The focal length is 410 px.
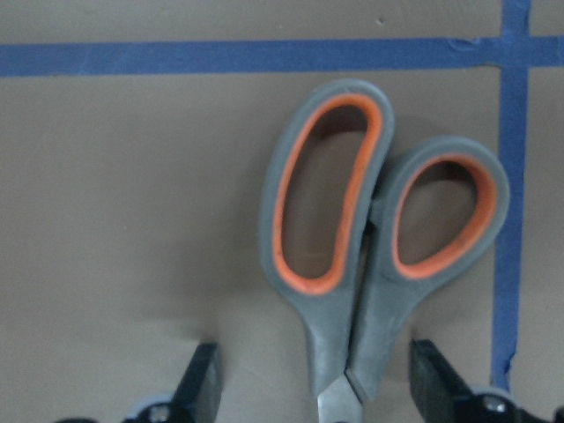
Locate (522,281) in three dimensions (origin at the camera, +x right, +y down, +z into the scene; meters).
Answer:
(0.086, 0.025, 0.148)

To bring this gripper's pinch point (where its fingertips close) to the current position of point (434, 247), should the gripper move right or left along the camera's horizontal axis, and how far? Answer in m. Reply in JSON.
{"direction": "right", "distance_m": 0.041}

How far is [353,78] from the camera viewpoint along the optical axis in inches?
5.34

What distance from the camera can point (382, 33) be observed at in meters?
0.134

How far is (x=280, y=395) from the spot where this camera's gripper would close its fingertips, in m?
0.019

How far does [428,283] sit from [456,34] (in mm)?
83

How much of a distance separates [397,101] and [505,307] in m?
0.084

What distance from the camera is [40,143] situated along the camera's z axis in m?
0.134

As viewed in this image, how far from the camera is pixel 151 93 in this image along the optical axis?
13.4 cm

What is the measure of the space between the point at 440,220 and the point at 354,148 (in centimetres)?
3.9

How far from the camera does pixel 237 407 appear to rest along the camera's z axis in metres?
0.150

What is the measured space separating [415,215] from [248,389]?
0.087 meters

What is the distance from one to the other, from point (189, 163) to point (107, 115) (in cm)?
3.1

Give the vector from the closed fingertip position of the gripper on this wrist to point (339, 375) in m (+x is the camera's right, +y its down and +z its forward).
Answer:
(0.007, -0.001, -0.019)

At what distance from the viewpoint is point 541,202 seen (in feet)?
0.472

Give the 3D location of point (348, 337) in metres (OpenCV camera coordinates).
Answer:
(0.022, 0.043, 0.139)

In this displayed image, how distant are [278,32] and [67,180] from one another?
0.085 m

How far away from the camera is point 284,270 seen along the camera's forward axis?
0.135 m

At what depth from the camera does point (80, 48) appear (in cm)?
13.1

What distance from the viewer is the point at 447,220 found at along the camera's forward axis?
5.63 inches

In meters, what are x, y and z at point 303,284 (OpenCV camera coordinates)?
(0.007, 0.023, 0.134)
